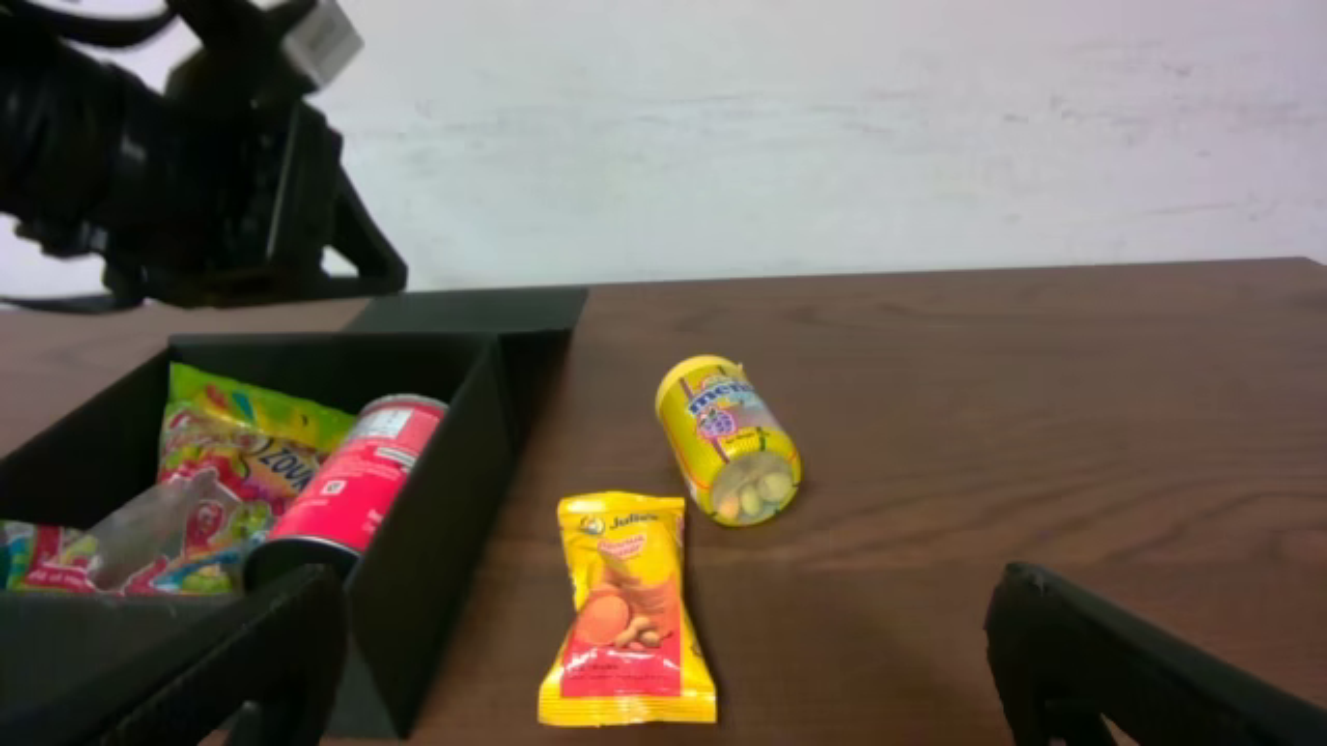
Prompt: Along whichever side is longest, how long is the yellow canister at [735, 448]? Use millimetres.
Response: ~95 millimetres

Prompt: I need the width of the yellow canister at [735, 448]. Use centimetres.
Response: ~5.3 centimetres

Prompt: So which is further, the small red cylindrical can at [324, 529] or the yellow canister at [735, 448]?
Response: The yellow canister

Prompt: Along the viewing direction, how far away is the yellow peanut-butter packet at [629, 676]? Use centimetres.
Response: ~24.9 centimetres

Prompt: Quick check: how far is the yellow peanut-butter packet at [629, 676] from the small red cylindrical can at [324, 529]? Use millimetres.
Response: ~129 millimetres

